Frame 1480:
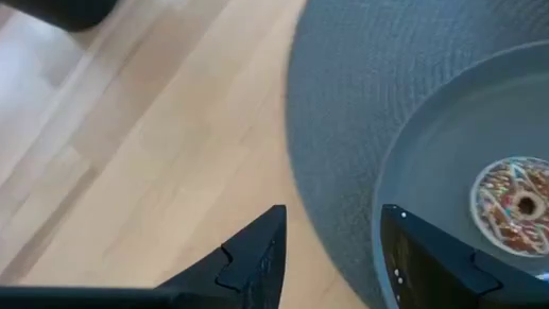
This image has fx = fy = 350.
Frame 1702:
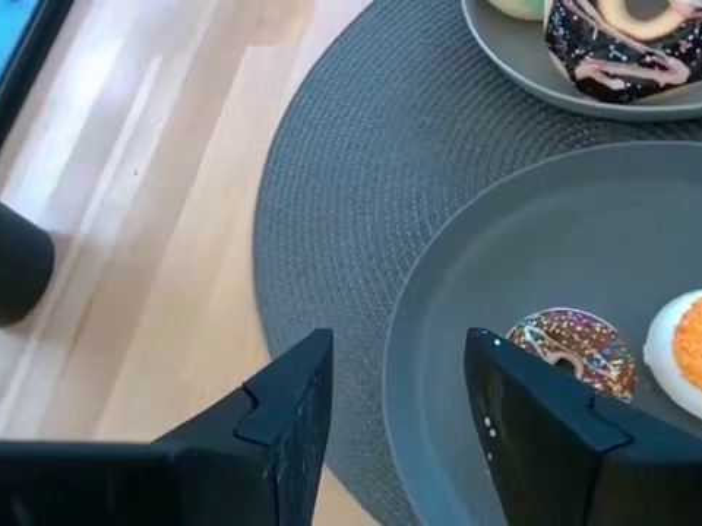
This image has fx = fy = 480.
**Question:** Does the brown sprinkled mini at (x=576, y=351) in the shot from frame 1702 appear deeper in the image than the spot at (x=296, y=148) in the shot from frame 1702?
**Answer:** Nope

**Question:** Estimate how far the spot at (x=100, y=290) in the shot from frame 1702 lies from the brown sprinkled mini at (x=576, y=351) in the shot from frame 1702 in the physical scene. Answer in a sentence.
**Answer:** It's about 28.5 centimeters.

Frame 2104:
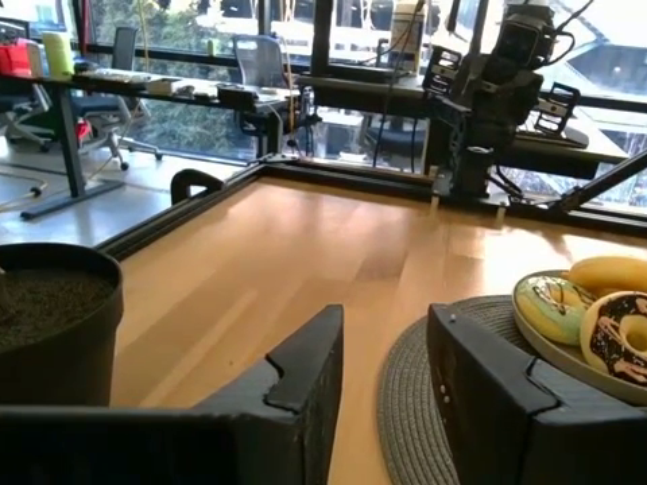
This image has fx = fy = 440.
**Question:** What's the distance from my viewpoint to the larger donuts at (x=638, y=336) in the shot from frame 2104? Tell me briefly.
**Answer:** 33.0 centimeters or so.

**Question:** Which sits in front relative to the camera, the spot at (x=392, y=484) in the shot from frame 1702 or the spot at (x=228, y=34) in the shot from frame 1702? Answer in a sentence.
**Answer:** The spot at (x=392, y=484) in the shot from frame 1702 is nearer the lens.

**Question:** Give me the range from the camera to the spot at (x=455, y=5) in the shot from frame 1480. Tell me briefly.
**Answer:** Maybe 21.1 centimeters.

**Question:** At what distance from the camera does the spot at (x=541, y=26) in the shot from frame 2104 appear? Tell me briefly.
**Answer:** 50.7 centimeters or so.

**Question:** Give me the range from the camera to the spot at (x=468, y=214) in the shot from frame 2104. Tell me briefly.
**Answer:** Maybe 71.9 centimeters.

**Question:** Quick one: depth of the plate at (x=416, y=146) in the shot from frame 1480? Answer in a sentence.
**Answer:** I'd estimate 19.0 centimeters.

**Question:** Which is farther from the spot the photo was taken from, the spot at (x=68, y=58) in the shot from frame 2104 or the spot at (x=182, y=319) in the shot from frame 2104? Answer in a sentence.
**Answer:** I'd go with the spot at (x=68, y=58) in the shot from frame 2104.

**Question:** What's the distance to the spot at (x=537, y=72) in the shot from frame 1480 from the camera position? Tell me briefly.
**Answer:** Looks like 17.9 centimeters.

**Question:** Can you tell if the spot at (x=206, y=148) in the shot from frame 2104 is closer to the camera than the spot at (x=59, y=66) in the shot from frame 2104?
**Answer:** Nope

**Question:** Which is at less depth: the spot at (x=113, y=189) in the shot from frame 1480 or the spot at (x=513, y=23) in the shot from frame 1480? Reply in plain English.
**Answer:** The spot at (x=513, y=23) in the shot from frame 1480, it seems.

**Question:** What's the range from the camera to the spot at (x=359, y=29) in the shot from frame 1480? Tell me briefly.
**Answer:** Around 22.7 centimeters.

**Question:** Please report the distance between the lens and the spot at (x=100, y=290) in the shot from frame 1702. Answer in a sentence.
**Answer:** It's 31.1 centimeters away.

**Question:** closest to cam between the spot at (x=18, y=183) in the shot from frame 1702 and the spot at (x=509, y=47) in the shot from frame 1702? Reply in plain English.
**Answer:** The spot at (x=509, y=47) in the shot from frame 1702, it seems.

